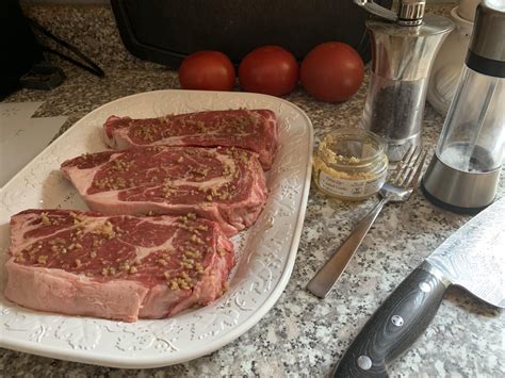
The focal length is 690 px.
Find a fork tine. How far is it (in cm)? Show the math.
Location: (403, 166)
Edge pixels: (393, 184), (413, 146)
Apparent size = sqrt((413 - 393)^2 + (184 - 146)^2) = 43 px
True size: about 4.1 cm
Distance from the camera = focal length * true size / apparent size = 690 * 4.1 / 43 = 65.8 cm
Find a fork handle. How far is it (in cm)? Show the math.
Location: (343, 255)
Edge pixels: (314, 294), (386, 198)
Apparent size = sqrt((386 - 314)^2 + (294 - 198)^2) = 120 px
True size: about 9.8 cm
Distance from the camera = focal length * true size / apparent size = 690 * 9.8 / 120 = 56.4 cm
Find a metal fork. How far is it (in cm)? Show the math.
Location: (354, 241)
Edge pixels: (313, 293), (424, 151)
Apparent size = sqrt((424 - 313)^2 + (293 - 151)^2) = 180 px
True size: about 16.2 cm
Distance from the camera = focal length * true size / apparent size = 690 * 16.2 / 180 = 62.1 cm
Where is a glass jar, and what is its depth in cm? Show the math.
Location: (351, 164)
Edge pixels: (313, 176), (386, 153)
Apparent size = sqrt((386 - 313)^2 + (176 - 153)^2) = 77 px
True size: about 6.9 cm
Distance from the camera = focal length * true size / apparent size = 690 * 6.9 / 77 = 61.8 cm
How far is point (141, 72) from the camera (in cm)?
86.2
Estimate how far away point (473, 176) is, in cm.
58.3
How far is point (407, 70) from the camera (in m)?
0.633
